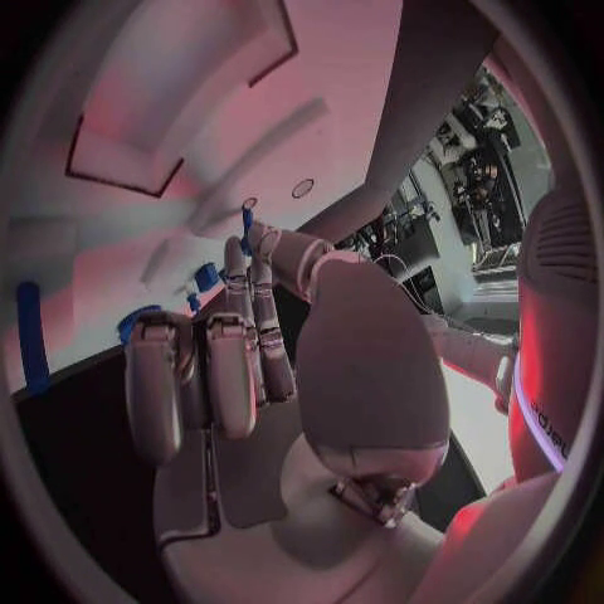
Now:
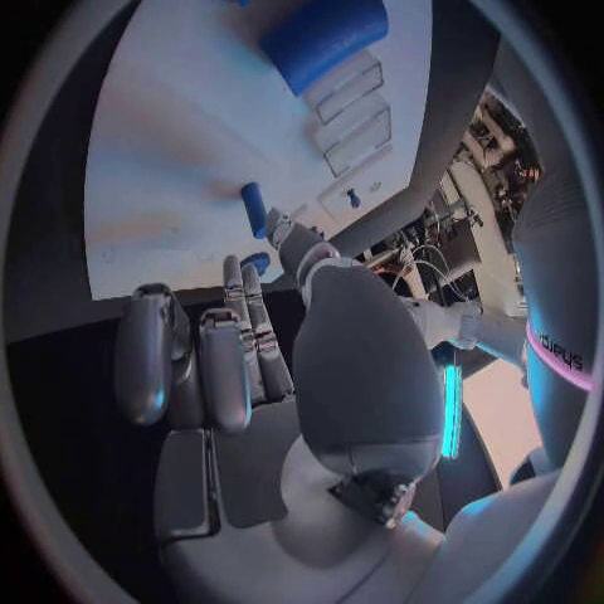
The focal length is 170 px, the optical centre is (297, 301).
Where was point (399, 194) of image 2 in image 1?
[353, 193]
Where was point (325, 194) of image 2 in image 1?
[195, 219]
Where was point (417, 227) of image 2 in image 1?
[374, 225]
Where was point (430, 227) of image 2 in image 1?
[388, 224]
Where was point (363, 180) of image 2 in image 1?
[271, 180]
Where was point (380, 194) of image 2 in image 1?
[318, 198]
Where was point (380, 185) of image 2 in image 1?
[315, 185]
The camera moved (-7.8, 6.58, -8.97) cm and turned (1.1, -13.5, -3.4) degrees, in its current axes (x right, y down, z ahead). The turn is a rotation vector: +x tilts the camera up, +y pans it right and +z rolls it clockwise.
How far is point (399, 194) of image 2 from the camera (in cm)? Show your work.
In image 1: (353, 193)
Lens distortion: too large to triangulate
Estimated depth ≈ 30.3 cm
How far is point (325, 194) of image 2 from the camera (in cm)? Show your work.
In image 1: (195, 219)
Lens distortion: too large to triangulate
Estimated depth ≈ 20.3 cm
